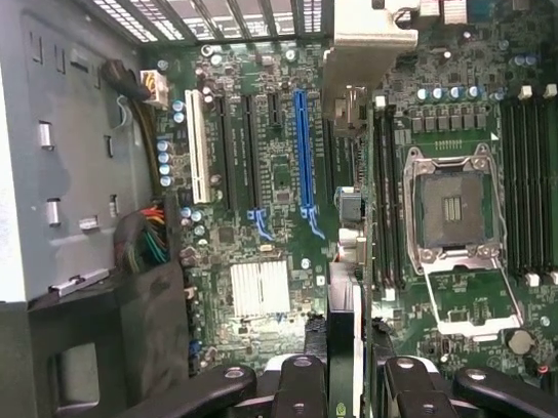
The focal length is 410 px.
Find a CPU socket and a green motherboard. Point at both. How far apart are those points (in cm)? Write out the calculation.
CPU socket: pixel (452, 207), depth ≈ 32.5 cm
Green motherboard: pixel (452, 107), depth ≈ 32.2 cm
Difference in the image plane ≈ 8.0 cm
Depth difference = 32.5 - 32.2 = 0.3 cm
Total distance = √(difference in the image plane² + depth difference²) = √(8.0² + 0.3²) = 8.0 cm
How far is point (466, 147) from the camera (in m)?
0.324
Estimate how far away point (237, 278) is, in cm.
32.0
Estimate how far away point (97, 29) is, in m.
0.253
